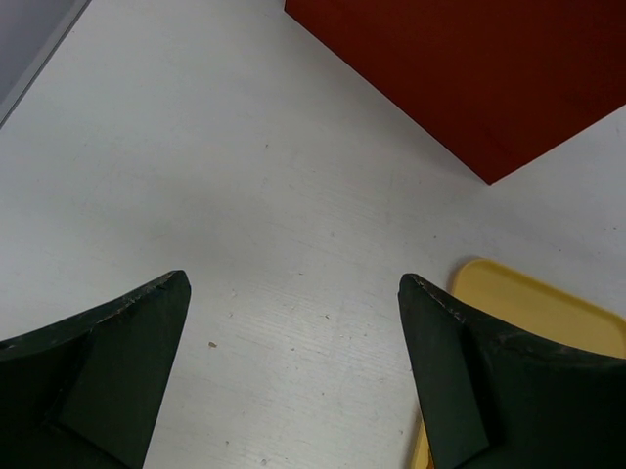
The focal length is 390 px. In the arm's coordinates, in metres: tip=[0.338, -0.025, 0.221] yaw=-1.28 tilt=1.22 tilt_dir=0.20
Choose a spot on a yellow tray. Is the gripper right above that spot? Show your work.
Yellow tray: at (531, 305)
Where the gripper would land: (245, 329)
Error right in the image: about 0.299 m
Error up in the image: about 0.030 m
Image right, in the arm's axes = (cos(yaw), sin(yaw)) = (cos(-1.28), sin(-1.28)) = (0.287, -0.958)
Image up, in the arm's axes = (-sin(yaw), cos(yaw)) = (0.958, 0.287)
Move = error right * image right + error up * image up = 0.299 * (0.287, -0.958) + 0.030 * (0.958, 0.287) = (0.115, -0.278) m
Goal = tip + move = (0.338, -0.025) + (0.115, -0.278) = (0.453, -0.303) m
Length of the move = sqrt(0.115^2 + (-0.278)^2) = 0.301 m
Lined up (within 0.02 m)? 0.301 >= 0.02, so no
